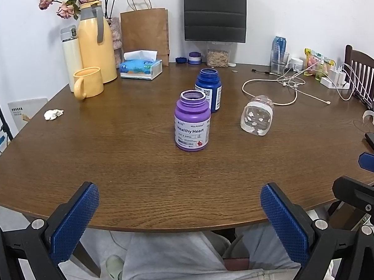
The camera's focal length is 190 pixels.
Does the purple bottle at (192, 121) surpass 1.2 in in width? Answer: Yes
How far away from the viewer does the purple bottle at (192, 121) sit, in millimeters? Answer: About 310 mm
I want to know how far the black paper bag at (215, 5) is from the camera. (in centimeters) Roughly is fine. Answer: About 63 cm
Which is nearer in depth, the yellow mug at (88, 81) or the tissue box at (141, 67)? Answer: The yellow mug
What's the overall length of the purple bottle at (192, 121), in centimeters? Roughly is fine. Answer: About 11 cm
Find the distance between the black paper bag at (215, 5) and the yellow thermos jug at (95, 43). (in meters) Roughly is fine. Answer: About 0.47 m
